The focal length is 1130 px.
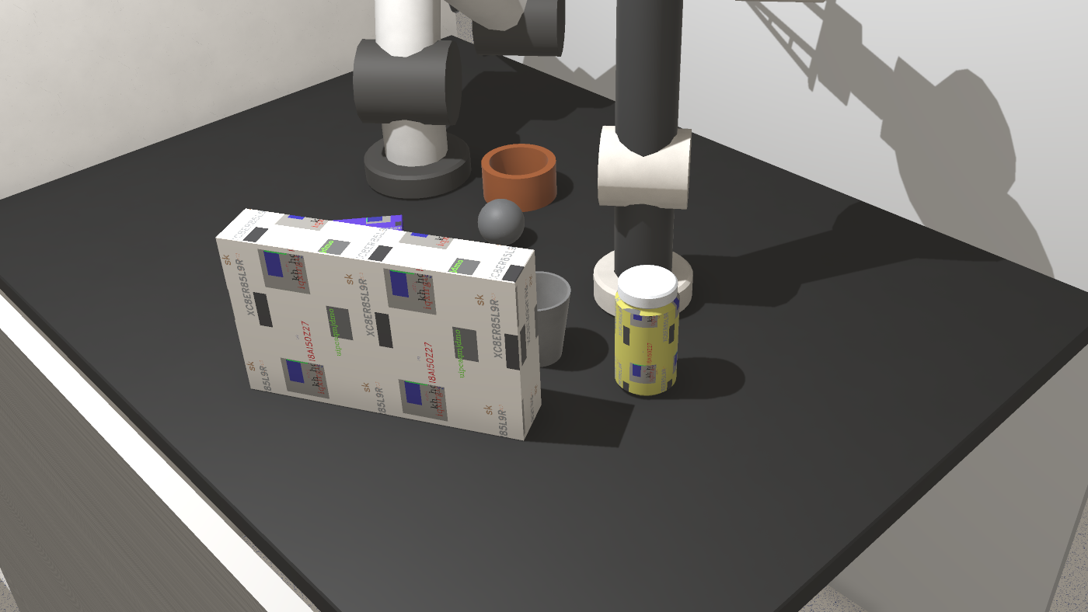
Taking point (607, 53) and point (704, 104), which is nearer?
point (704, 104)

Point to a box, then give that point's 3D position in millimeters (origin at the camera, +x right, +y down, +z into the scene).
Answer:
[386, 320], at (-146, 13, 1050)

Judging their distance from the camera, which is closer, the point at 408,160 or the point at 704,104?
the point at 408,160

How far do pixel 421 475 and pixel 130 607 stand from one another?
29.3cm

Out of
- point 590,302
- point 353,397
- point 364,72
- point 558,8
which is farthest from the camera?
point 558,8

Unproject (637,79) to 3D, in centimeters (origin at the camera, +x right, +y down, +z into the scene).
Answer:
(9.2, -22.1, 110.5)

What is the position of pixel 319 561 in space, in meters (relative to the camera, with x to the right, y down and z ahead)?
(-0.192, 0.219, 0.967)

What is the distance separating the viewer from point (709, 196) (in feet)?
4.78

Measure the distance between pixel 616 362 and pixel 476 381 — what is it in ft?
0.50

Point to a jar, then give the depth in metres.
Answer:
(646, 330), 1.079 metres

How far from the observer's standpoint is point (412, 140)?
1.45 meters

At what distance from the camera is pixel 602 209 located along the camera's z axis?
143.8cm

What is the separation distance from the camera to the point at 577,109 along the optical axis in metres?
1.68

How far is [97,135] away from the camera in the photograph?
1.57m

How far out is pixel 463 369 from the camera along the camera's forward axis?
105.5cm

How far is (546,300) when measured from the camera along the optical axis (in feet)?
3.91

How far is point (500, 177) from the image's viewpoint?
141.6 centimetres

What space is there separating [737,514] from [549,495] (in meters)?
0.17

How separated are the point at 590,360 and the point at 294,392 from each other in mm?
305
